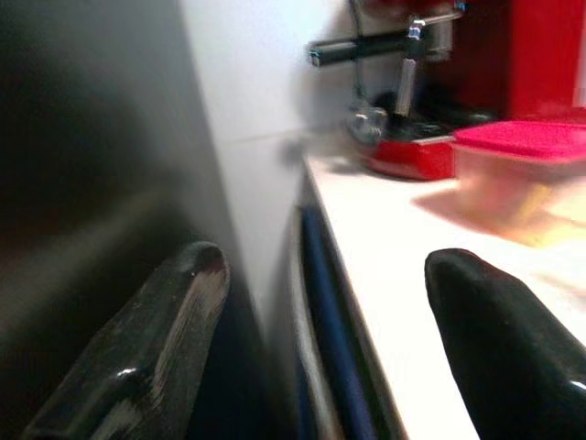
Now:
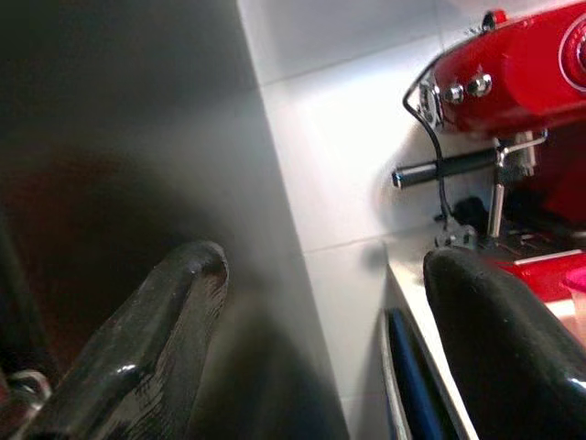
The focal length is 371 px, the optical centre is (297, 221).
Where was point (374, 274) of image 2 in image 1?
[289, 170]
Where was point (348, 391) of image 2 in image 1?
[260, 287]
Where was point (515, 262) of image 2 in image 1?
[416, 141]
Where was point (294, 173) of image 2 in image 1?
[207, 52]
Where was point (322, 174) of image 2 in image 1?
[239, 56]
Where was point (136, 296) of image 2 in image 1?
on the gripper
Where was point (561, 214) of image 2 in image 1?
[467, 105]
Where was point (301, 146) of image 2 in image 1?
[216, 20]
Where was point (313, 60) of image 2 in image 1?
out of view
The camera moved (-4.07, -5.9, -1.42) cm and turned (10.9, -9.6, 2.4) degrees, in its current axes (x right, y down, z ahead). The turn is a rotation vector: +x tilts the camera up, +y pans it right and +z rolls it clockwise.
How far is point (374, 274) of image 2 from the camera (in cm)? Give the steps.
Match in image 1: (289, 170)
Lens distortion: small
With the camera's turn undone = (289, 170) rotated by (-10.9, 9.6, -2.4) degrees = (351, 240)
Disparity in y = 240 - 274 = -34 px
Pixels from centre = 240 - 221 = 19 px
Depth = (focal length * move down - pixels from centre * move ahead) / disparity = (371 * (-5.9) - 19 * (-1.42)) / (-34) = (-2188.9 - (-26.98)) / (-34) = -2161.92 / (-34) = 63.6 cm
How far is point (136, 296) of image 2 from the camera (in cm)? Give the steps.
Match in image 1: it moves with the camera, so can't triangulate
Estimated depth ≈ 7.0 cm
